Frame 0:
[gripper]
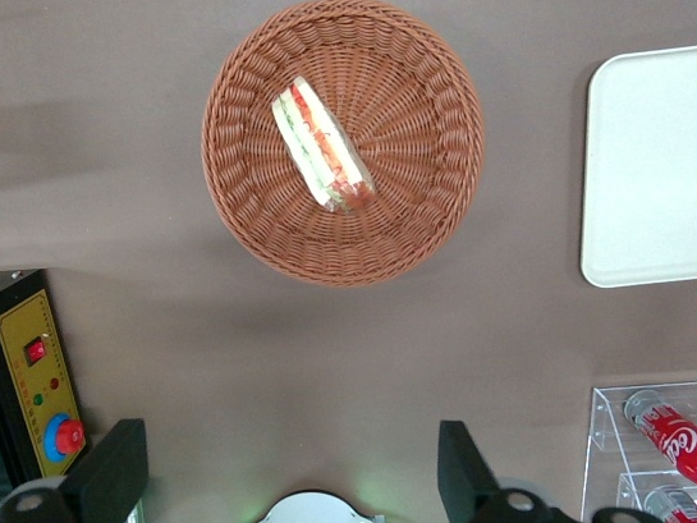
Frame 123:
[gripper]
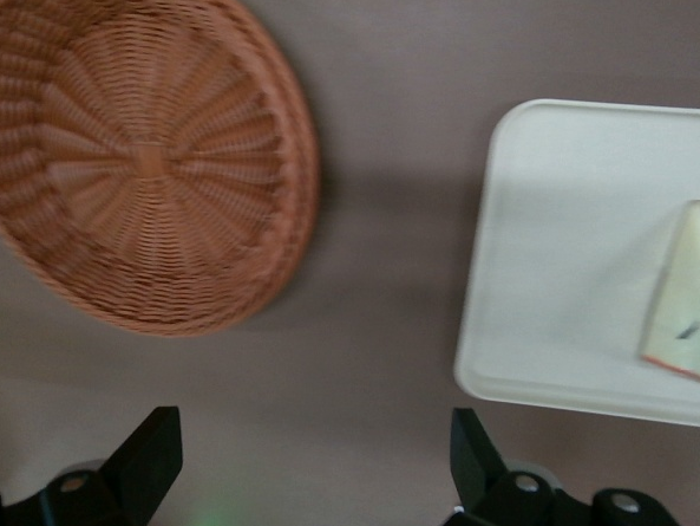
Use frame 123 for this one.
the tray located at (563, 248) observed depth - 0.377 metres
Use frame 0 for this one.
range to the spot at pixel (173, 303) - 0.624 metres
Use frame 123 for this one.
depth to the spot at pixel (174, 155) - 0.382 metres
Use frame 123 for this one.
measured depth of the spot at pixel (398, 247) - 0.398 metres
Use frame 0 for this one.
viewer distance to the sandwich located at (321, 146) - 0.471 metres
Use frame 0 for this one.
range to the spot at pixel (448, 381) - 0.661 metres
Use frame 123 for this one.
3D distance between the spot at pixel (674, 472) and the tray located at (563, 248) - 0.259 metres
